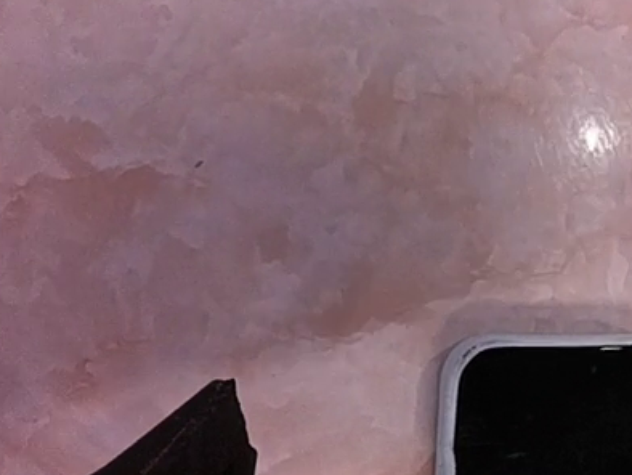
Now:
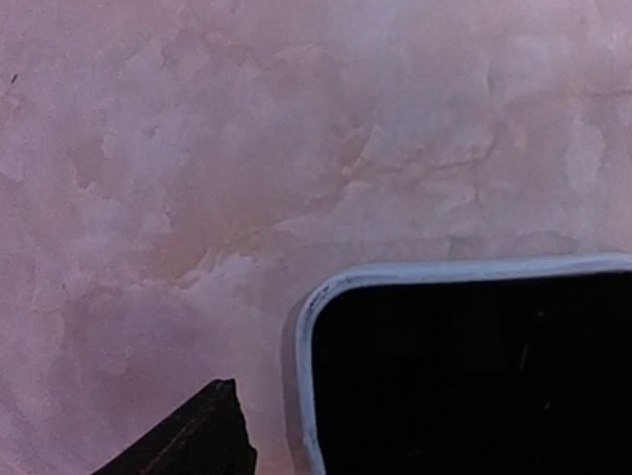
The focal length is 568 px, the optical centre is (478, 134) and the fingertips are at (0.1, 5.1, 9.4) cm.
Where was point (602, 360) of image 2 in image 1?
[627, 397]
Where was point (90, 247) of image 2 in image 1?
[268, 309]
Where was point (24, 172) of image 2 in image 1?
[204, 242]
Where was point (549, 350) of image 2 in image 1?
[598, 390]
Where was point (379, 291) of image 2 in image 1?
[502, 350]
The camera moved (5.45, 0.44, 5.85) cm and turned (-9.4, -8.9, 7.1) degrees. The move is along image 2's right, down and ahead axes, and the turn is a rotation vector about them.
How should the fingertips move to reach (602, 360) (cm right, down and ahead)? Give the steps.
In image 1: (627, 397)
Lens distortion: too large to triangulate
Estimated depth ≈ 9.8 cm
Right of the camera ≈ 2.3 cm
Down from the camera ≈ 4.2 cm
From the fingertips = (right, down, depth) − fingertips = (2.3, 4.2, 9.8) − (0.1, 5.1, 9.4) = (2.2, -0.9, 0.4) cm
If I closed now, would that point be between the fingertips? maybe
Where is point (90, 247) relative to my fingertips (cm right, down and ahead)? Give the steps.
In image 1: (268, 309)
Lens distortion: too large to triangulate
Estimated depth ≈ 10.2 cm
Right of the camera ≈ -8.4 cm
Down from the camera ≈ 2.5 cm
From the fingertips = (right, down, depth) − fingertips = (-8.4, 2.5, 10.2) − (0.1, 5.1, 9.4) = (-8.5, -2.6, 0.8) cm
If I closed now, would that point be between the fingertips? no
